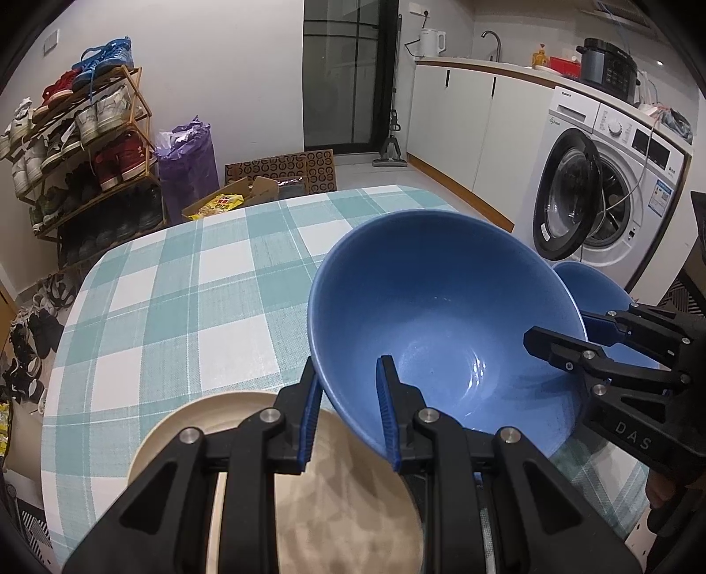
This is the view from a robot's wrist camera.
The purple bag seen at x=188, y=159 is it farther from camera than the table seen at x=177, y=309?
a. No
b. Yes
b.

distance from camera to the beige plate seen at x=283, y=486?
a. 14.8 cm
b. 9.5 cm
a.

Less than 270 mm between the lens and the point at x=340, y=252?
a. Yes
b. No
a.

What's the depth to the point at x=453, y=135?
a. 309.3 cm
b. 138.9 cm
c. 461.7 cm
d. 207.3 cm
b.

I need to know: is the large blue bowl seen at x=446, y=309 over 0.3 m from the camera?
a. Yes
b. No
b.

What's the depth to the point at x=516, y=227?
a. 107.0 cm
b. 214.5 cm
a.

